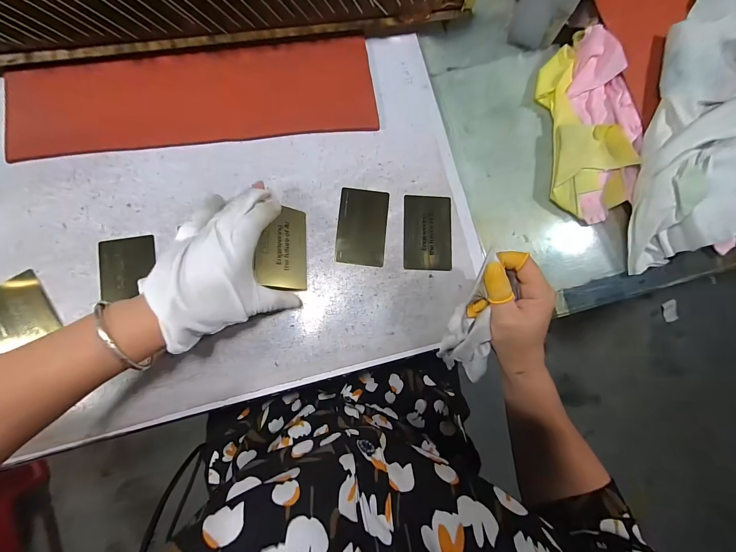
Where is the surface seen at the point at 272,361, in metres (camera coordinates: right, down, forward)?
(-0.095, 0.086, 0.322)

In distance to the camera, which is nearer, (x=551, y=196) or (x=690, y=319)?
(x=551, y=196)

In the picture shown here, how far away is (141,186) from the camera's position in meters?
0.343

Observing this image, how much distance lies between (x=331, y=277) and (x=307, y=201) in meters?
0.089

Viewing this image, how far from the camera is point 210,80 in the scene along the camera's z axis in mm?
355

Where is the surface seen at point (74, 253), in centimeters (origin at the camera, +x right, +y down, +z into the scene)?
(-29.6, -2.2, 32.6)

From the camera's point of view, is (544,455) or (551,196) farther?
(551,196)

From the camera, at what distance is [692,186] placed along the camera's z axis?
34.7cm

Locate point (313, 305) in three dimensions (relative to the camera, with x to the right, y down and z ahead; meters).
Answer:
(-0.056, 0.030, 0.332)

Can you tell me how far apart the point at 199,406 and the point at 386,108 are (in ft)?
1.237

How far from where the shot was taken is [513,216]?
374 millimetres

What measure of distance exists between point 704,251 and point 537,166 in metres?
0.224

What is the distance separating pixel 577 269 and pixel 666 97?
217 mm

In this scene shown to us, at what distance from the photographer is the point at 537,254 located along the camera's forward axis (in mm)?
369

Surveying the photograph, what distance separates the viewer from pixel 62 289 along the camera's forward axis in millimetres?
319

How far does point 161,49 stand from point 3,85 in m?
0.171

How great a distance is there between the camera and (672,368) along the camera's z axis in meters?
1.240

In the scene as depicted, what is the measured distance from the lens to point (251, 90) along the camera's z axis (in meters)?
0.355

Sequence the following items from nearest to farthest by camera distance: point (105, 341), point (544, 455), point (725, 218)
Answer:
point (105, 341)
point (544, 455)
point (725, 218)

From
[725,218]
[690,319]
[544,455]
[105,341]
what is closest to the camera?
[105,341]

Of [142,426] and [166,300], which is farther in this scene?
[142,426]

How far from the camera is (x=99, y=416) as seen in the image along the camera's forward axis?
11.92 inches

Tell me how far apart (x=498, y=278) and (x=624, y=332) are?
5.109 ft
